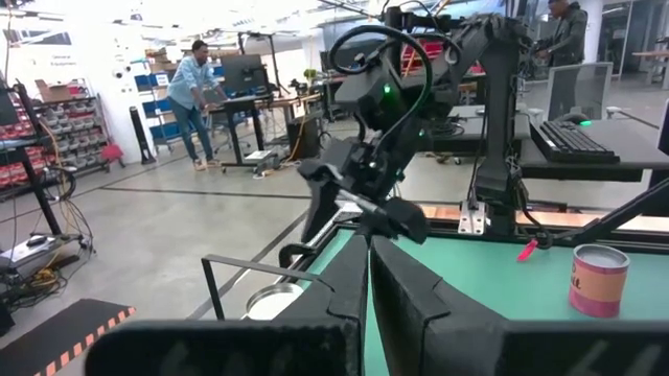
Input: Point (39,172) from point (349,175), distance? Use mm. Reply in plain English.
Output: The distance of point (39,172) from point (349,175) is about 3670 mm.
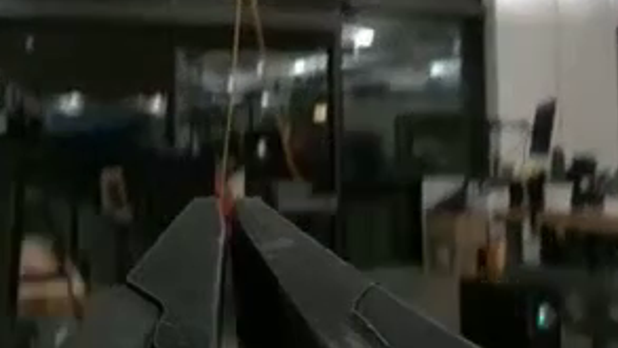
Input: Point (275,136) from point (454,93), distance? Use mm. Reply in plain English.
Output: The distance of point (275,136) from point (454,93) is about 1445 mm.
